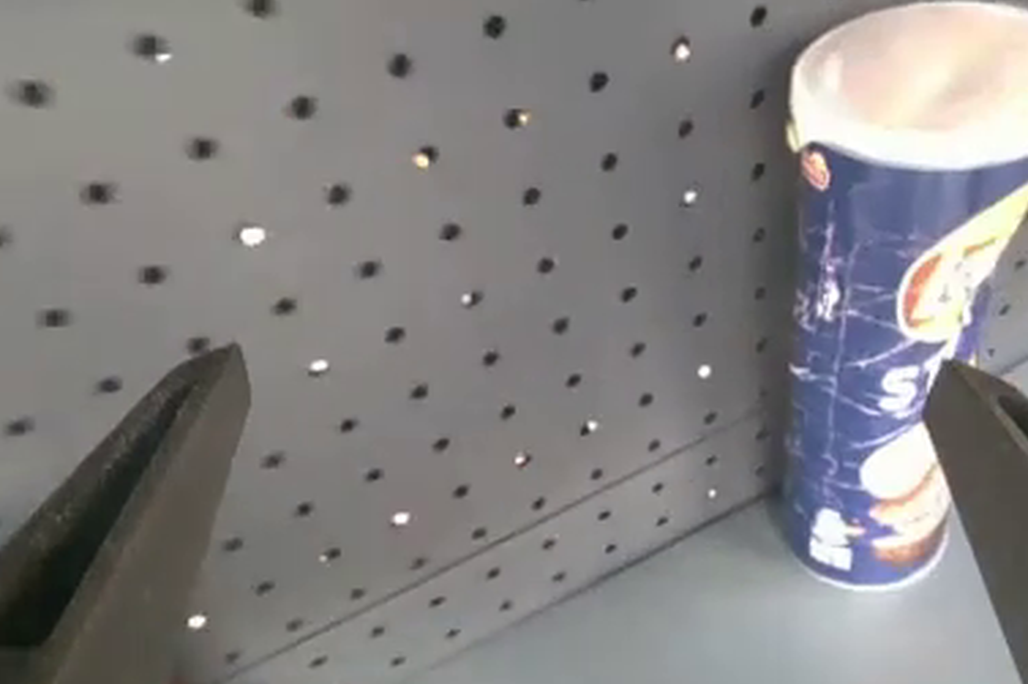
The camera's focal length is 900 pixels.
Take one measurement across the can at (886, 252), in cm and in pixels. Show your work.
True span ≈ 20.0 cm
Edge pixels: (791, 550), (967, 2)
Apparent span = √((967 - 791)² + (550 - 2)²) = 576 px
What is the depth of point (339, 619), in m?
0.312
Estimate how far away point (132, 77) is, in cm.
17.7
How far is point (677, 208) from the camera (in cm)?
26.9
